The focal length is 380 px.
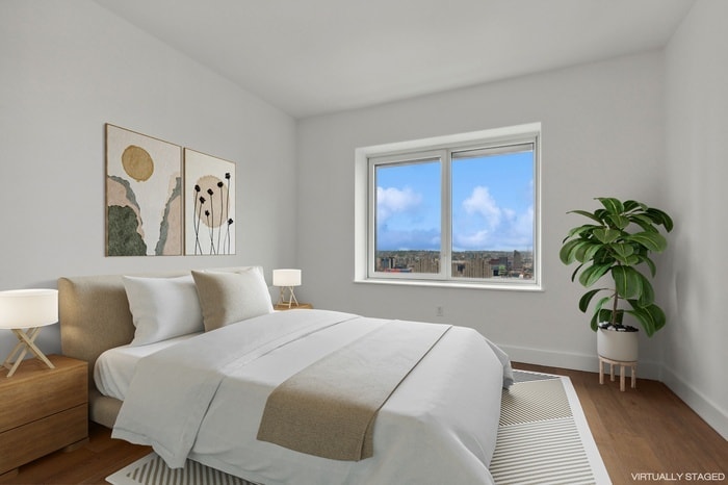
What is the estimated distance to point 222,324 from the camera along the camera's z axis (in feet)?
8.46

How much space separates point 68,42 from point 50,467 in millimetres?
2493

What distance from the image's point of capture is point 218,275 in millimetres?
2764

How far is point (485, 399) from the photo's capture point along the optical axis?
6.03 feet

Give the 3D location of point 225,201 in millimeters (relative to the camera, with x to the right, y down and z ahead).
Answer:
(-1344, -398, 3664)

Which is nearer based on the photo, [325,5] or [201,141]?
[325,5]

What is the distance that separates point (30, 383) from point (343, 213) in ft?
10.6

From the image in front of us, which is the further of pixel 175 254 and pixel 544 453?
pixel 175 254

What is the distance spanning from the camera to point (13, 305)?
1838 millimetres

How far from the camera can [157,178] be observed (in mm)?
3010

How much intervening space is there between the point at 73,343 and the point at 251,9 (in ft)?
8.11

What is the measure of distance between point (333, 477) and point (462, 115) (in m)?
3.54

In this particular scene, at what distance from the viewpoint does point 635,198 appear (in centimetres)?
329

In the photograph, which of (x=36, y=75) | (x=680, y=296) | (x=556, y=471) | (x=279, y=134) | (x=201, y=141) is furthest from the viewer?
(x=279, y=134)

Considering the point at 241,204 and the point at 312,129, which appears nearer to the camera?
the point at 241,204

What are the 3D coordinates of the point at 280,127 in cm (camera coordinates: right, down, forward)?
(-100, -137, 451)

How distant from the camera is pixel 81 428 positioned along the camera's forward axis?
6.85 ft

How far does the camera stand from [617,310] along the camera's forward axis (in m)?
3.05

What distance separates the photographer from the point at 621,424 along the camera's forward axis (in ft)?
7.80

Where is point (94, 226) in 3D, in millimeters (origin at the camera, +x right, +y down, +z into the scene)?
(-1846, -110, 2590)

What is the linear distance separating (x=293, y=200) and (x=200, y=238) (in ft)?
5.10

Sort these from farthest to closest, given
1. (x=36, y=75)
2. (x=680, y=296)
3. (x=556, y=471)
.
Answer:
(x=680, y=296)
(x=36, y=75)
(x=556, y=471)

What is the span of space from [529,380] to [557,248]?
1.24 metres
